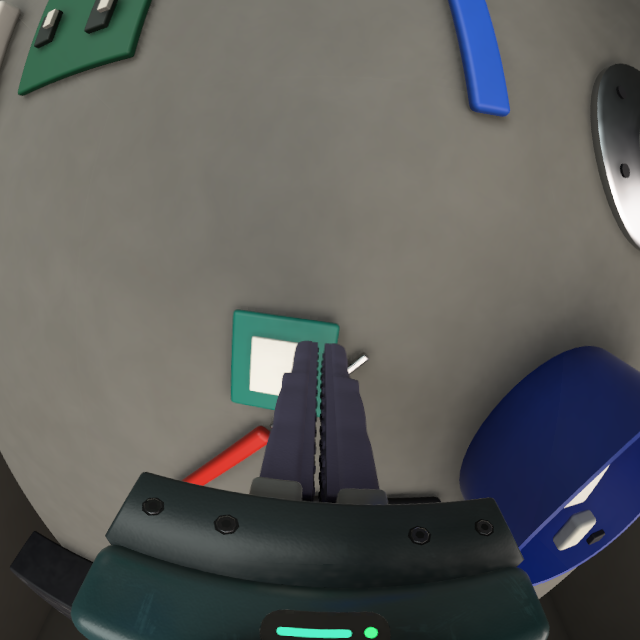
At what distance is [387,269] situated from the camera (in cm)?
19.2

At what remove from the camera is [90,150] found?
16.2cm

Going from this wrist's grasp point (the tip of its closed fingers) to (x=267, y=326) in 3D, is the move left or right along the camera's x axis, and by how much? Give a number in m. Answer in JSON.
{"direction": "left", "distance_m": 0.033}

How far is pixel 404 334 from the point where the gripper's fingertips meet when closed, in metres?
0.07

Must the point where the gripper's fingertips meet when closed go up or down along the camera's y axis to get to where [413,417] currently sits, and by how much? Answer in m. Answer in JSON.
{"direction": "down", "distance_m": 0.057}

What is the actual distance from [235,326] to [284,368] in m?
0.04

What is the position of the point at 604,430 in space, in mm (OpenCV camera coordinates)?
(180, 70, 129)

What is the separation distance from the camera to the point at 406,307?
0.655 ft

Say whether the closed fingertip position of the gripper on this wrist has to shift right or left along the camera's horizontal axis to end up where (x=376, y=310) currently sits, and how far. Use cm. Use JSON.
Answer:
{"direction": "right", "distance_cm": 3.7}

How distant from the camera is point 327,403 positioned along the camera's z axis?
0.361ft

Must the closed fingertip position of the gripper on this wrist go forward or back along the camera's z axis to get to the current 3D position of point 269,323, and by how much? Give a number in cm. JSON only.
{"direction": "forward", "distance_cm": 2.8}

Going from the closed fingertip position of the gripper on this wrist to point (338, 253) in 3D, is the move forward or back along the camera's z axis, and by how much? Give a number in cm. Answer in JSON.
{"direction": "forward", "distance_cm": 2.2}

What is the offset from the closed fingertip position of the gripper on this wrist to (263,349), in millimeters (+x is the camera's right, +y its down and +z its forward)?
(-36, -1, 31)

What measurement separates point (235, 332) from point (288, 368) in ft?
0.14

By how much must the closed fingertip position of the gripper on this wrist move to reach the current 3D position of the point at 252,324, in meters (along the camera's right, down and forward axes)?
(-0.043, -0.017, 0.029)

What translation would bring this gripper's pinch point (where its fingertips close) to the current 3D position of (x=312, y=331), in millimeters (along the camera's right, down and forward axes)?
(-5, -12, 28)

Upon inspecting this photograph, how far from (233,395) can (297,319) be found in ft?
0.24

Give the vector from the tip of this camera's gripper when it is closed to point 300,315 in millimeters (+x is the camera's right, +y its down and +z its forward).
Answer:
(-13, -23, 35)

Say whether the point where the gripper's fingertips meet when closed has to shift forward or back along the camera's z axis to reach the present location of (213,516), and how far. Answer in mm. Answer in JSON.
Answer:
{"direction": "back", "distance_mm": 119}

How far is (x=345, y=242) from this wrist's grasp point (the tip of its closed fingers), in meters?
0.07
